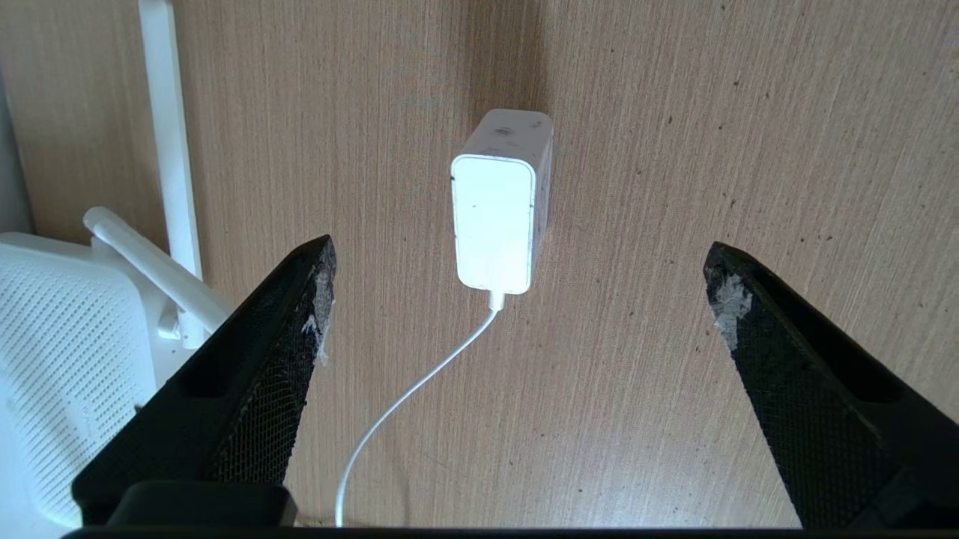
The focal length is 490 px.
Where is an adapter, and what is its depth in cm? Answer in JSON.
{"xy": [500, 167], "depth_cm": 16.0}
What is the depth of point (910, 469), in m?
0.069
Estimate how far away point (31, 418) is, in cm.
31.1
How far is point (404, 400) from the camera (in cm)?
27.7
